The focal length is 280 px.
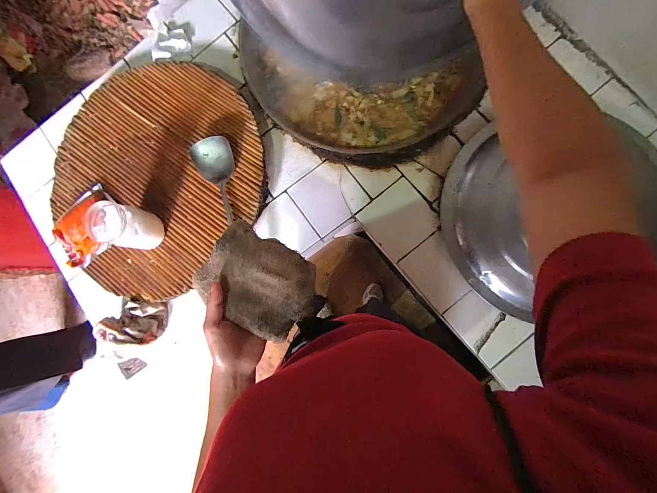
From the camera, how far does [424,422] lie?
255 millimetres

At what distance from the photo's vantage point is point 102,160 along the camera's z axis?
691 millimetres

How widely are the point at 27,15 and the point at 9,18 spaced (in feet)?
0.333

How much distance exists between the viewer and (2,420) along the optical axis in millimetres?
1607

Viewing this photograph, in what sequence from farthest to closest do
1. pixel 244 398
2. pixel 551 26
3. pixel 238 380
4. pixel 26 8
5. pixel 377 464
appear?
pixel 26 8
pixel 551 26
pixel 238 380
pixel 244 398
pixel 377 464

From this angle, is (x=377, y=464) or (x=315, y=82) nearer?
(x=377, y=464)

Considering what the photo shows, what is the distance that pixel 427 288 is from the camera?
2.100 feet

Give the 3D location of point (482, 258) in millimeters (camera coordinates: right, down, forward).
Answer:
(341, 26, 613)

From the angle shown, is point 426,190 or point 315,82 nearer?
point 426,190

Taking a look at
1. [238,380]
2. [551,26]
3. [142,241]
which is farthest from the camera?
[551,26]

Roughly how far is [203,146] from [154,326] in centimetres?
43.3

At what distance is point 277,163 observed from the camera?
0.690 m

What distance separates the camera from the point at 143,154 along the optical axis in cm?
67.8

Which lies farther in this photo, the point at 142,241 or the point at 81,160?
the point at 81,160

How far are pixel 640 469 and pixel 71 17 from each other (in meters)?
2.609

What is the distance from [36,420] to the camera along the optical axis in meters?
1.683

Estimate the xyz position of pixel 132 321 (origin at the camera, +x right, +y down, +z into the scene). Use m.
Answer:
(-0.449, 0.172, 0.635)

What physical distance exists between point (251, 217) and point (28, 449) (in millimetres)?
2011

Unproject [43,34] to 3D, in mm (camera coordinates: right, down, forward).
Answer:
(-1777, -1323, 1731)

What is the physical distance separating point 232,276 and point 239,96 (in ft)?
1.637

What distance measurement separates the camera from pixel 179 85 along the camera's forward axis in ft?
2.260

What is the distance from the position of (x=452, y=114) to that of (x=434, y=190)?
0.211m

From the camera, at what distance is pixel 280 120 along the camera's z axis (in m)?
0.697
